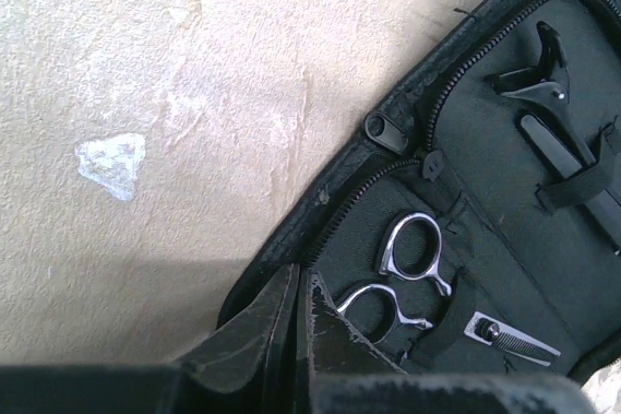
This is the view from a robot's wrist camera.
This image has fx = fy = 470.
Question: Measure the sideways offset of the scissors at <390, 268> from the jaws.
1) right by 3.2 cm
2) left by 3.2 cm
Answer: 1

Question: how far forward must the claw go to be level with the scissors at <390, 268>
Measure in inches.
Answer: 0.6 in

